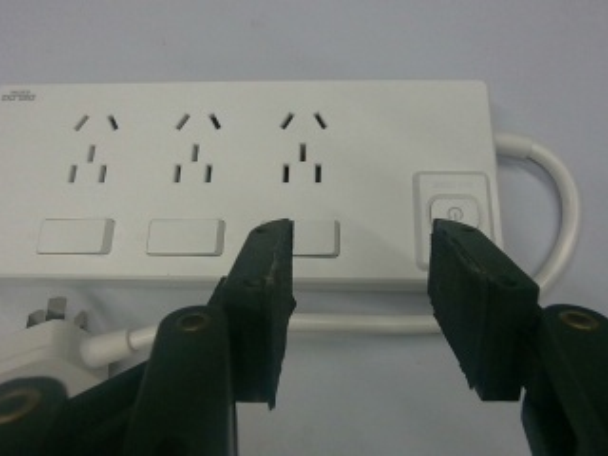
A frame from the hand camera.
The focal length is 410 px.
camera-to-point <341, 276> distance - 0.15m
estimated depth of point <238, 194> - 0.16m
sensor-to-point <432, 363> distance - 0.16m
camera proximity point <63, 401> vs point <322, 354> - point <63, 401>
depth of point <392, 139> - 0.16m
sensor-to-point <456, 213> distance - 0.15m
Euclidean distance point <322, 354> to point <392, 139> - 0.09m
